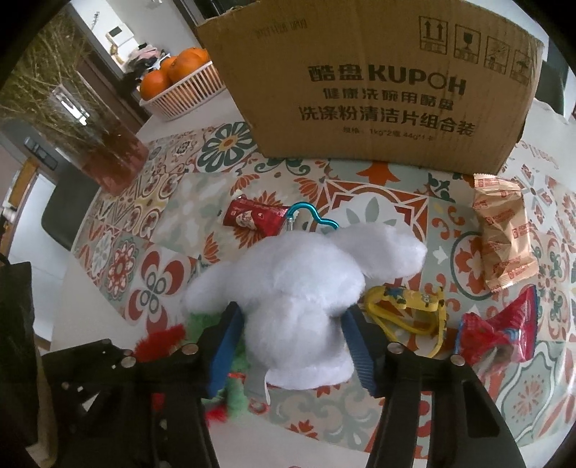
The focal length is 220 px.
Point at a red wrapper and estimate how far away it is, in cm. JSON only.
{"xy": [247, 213], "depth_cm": 17.2}
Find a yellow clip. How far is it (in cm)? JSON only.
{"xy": [400, 298], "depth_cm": 11.1}
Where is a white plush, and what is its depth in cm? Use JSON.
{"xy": [292, 285], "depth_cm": 10.1}
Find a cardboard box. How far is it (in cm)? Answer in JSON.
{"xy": [427, 83], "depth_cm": 8.8}
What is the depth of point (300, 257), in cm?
10.6
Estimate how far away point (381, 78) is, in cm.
9.9
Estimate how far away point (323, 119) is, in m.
0.15
